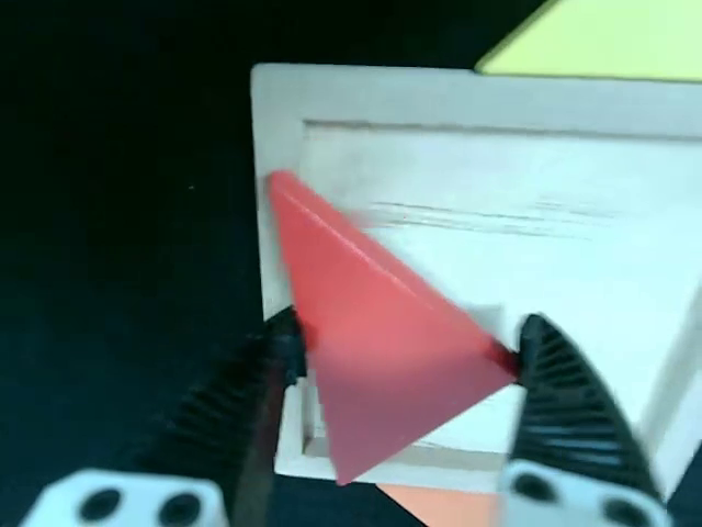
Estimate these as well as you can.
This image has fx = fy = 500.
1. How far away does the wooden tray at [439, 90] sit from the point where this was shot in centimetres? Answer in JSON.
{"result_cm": 10.3}
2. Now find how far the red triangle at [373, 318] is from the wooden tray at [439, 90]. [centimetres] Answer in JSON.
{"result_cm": 5.1}
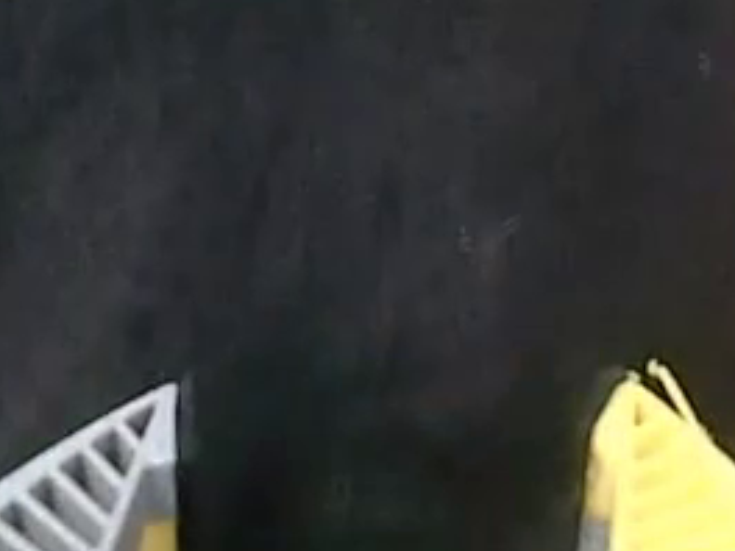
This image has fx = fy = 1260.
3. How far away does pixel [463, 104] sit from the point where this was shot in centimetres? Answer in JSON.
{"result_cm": 14.6}
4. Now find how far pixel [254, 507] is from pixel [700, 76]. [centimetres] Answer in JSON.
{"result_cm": 7.0}
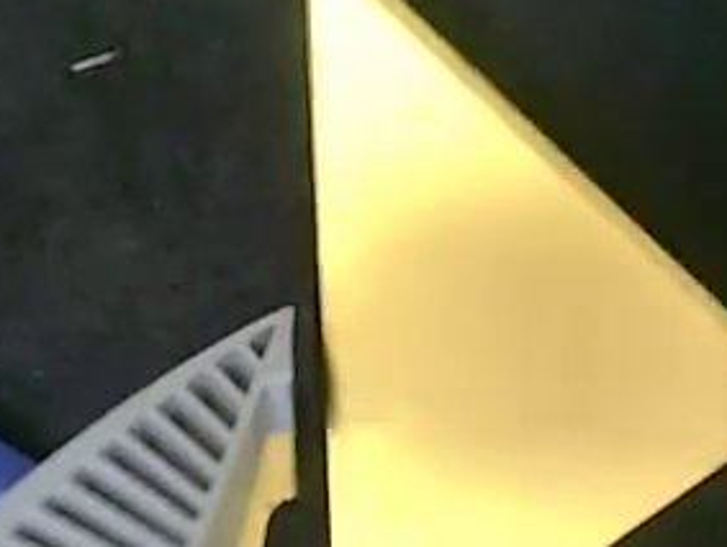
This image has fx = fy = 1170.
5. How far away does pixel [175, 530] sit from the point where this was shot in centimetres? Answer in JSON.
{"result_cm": 9.8}
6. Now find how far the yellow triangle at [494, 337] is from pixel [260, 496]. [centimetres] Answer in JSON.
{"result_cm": 2.7}
